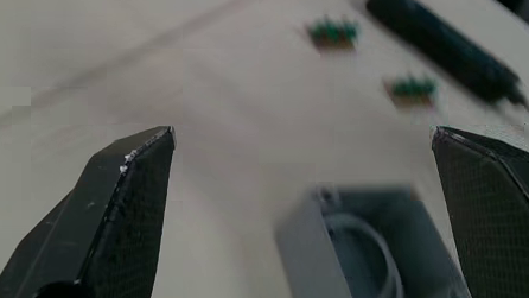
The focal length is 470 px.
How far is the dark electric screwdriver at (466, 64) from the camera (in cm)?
44.6
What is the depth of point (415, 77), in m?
0.438
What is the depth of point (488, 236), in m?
0.079
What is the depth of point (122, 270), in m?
0.068
